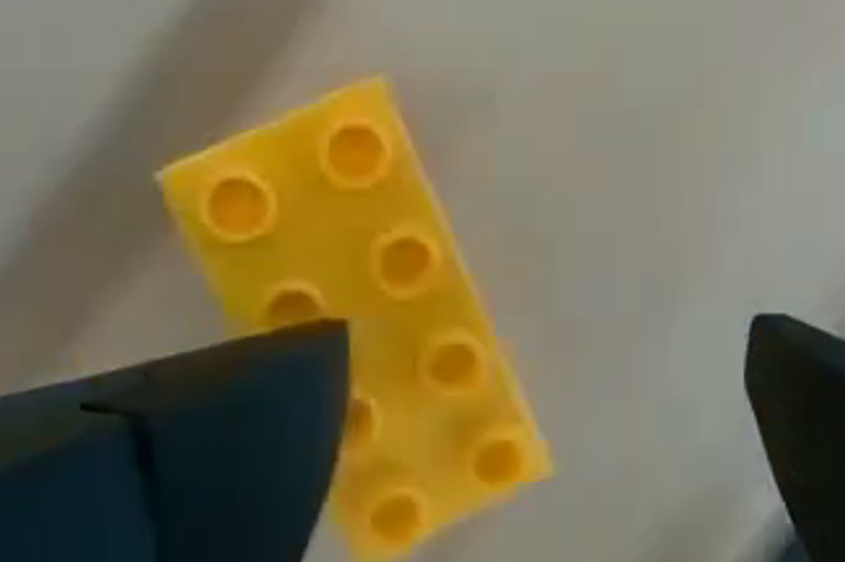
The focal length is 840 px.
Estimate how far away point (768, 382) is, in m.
0.10
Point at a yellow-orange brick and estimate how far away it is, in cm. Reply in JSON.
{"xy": [301, 203], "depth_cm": 11.8}
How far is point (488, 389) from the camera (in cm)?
12.9
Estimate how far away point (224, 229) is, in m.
0.12
